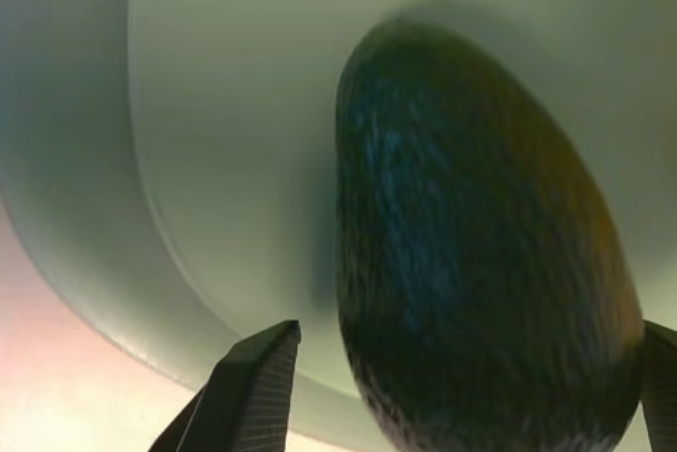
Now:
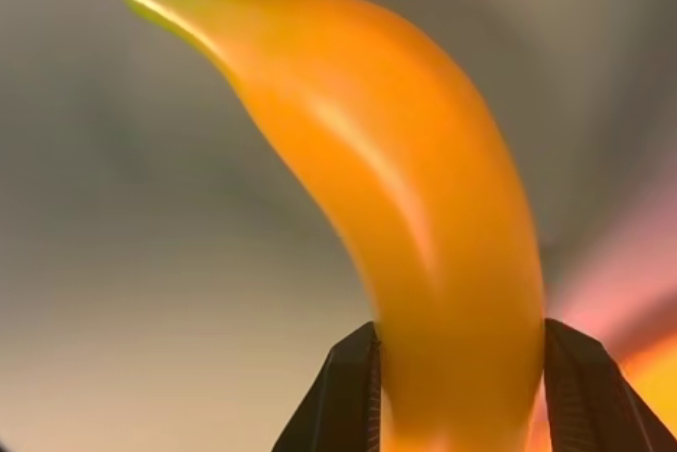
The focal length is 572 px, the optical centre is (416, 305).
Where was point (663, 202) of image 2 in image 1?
out of view
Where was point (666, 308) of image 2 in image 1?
out of view
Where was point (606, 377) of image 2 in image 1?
on the gripper
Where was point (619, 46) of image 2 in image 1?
out of view
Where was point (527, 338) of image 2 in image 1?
moved
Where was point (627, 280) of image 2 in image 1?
out of view
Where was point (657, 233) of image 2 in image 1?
out of view
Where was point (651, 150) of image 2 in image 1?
out of view
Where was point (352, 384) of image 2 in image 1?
on the gripper
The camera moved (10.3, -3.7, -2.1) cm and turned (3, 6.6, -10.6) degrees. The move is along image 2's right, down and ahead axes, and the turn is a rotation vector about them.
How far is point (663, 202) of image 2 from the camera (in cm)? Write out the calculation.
In image 1: out of view, so can't triangulate
Estimated depth ≈ 17.5 cm
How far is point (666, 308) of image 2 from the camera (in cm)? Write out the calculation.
In image 1: out of view, so can't triangulate
Estimated depth ≈ 18.9 cm
